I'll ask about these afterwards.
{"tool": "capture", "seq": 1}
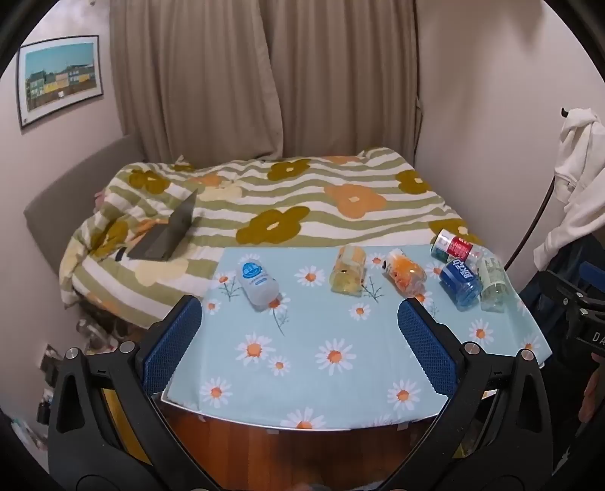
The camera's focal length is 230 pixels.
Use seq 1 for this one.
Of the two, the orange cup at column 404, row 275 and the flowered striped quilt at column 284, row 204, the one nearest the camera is the orange cup.
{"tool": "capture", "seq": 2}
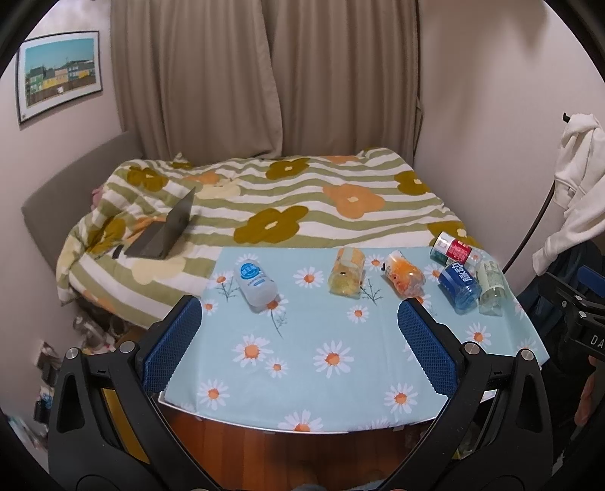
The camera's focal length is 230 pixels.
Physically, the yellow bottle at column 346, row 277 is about 9.6 centimetres in length.
